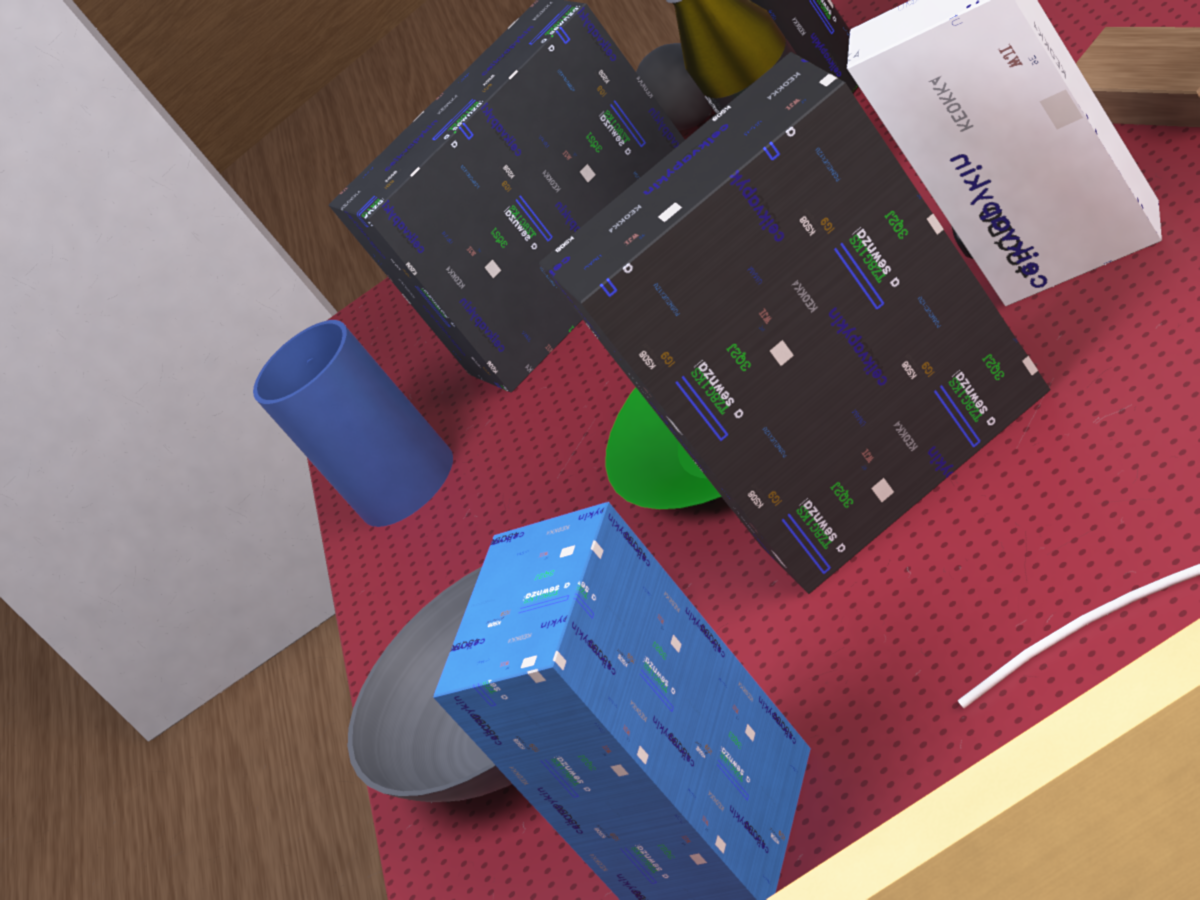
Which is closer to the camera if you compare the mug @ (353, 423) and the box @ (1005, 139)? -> the box
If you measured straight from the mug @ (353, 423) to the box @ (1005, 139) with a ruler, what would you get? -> 44 cm
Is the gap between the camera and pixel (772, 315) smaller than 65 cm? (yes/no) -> no
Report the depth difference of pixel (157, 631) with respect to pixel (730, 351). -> 202 cm
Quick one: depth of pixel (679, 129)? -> 169 cm
